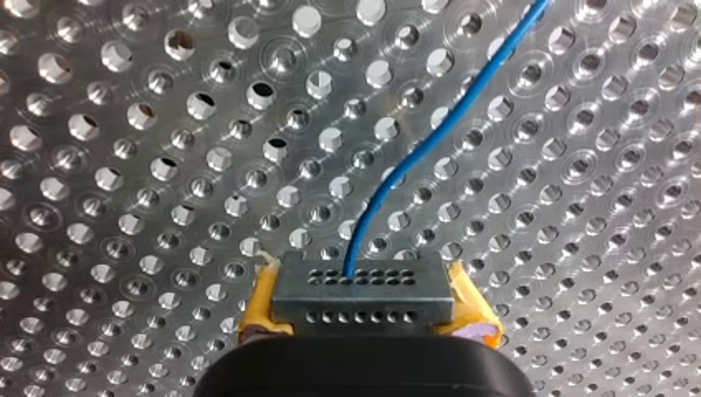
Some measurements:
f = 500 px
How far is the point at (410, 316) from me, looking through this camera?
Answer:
10.9 centimeters
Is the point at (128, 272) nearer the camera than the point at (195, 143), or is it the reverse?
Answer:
The point at (195, 143)
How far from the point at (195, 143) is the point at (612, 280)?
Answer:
19.1 centimeters
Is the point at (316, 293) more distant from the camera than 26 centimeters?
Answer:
No
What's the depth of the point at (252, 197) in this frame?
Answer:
19.0 centimeters
